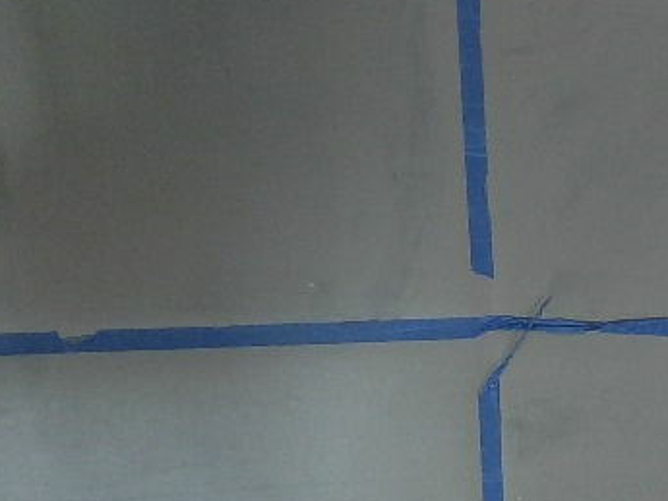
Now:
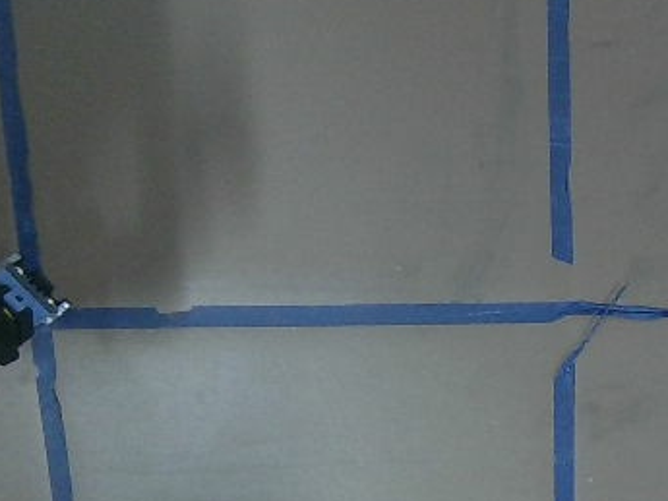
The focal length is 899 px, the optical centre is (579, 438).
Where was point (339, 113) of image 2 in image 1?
[243, 125]
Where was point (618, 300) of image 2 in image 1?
[542, 314]
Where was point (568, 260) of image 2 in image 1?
[488, 273]
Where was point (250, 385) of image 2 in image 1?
[161, 411]
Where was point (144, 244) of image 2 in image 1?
[41, 267]
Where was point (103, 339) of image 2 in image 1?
[3, 366]
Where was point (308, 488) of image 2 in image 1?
out of view
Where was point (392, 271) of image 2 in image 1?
[305, 289]
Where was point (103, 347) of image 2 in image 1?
[3, 374]
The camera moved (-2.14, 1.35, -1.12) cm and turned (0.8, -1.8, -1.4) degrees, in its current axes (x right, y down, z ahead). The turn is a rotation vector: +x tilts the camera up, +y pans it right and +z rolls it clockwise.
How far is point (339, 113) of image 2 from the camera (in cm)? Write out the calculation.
In image 1: (243, 125)
Lens distortion: small
With the camera's turn undone = (243, 125) rotated by (-0.8, 1.8, 1.4) degrees = (284, 135)
Shift in x = 284 - 339 = -55 px
Pixels from centre = 284 - 579 = -295 px
Depth = (focal length * move right - pixels from centre * move ahead) / shift = (899 * (-2.14) - (-295) * (-1.12)) / (-55) = (-1923.86 - 330.4) / (-55) = -2254.26 / (-55) = 41.0 cm
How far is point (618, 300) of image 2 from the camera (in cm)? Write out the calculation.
In image 1: (542, 314)
Lens distortion: small
With the camera's turn undone = (542, 314) rotated by (-0.8, 1.8, 1.4) degrees = (573, 326)
Shift in x = 573 - 618 = -45 px
Pixels from centre = 573 - 579 = -6 px
Depth = (focal length * move right - pixels from centre * move ahead) / shift = (899 * (-2.14) - (-6) * (-1.12)) / (-45) = (-1923.86 - 6.72) / (-45) = -1930.58 / (-45) = 42.9 cm
